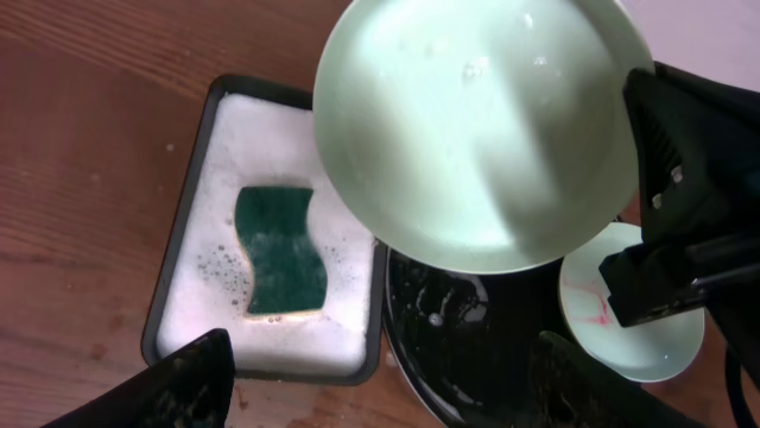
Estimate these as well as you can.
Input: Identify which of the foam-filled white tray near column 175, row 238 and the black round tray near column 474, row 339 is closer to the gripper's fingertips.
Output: The foam-filled white tray
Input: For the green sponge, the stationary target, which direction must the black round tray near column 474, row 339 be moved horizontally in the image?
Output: Left
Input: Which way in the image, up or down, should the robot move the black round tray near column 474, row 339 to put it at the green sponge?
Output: Up
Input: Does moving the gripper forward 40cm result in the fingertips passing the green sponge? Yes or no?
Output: Yes
